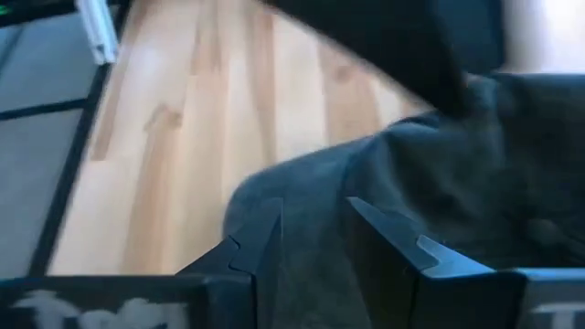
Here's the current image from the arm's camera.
1. Relative to where the hand is now, is the point at (439, 184) left or right?
right
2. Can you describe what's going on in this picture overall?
A dark greyish cloth lies bunched up on a light wood-grain surface, with the black jaws of a gripper in front of it. A blurry dark shape cuts across the top, and grey panels with dark lines between them show on the left. The whole view is rather soft and out of focus.
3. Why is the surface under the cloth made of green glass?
It isn't green glass; it's a pale surface with a wood grain.
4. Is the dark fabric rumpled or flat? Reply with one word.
Rumpled
5. Tell me how much farther the gripper must advance to line up with the point at (439, 184). (in cm) A rough figure will do.
8 cm
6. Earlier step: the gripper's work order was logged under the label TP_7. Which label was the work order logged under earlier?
It was logged under TP_7.
